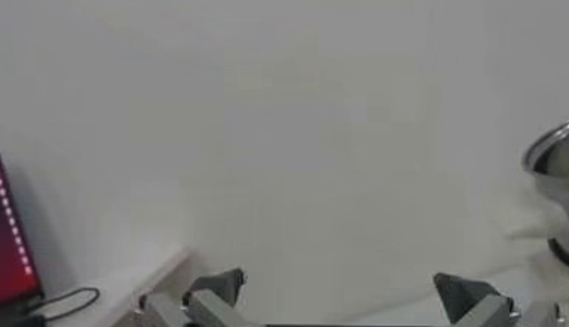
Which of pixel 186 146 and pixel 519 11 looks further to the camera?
pixel 186 146

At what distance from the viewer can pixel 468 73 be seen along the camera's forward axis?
0.668 m

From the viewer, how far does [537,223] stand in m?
0.339

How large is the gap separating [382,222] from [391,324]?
0.145 meters

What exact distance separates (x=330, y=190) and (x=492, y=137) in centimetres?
24.4

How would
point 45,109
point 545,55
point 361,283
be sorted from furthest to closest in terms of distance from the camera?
point 45,109 > point 361,283 > point 545,55

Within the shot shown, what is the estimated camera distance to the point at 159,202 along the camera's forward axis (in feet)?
2.591

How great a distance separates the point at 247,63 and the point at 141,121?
0.191m

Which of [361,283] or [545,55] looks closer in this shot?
[545,55]

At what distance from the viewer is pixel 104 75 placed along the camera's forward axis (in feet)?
2.569

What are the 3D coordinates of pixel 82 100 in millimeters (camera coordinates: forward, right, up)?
(796, -317, 100)

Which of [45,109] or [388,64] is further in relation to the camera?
[45,109]

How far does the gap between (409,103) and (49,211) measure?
1.984 feet

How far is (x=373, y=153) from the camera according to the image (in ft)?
2.329

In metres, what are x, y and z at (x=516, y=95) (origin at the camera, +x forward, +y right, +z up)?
(0.659, 0.323, 0.094)

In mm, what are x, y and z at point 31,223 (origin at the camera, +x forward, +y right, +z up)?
(841, -417, -100)

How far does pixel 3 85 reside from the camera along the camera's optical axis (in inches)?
32.41

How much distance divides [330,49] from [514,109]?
0.272m

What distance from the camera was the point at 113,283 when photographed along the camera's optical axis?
28.65 inches

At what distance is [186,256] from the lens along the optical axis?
778 mm

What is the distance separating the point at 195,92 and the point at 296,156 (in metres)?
0.182

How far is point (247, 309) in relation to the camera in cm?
78.1

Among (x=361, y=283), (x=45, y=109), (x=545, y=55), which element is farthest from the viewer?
(x=45, y=109)
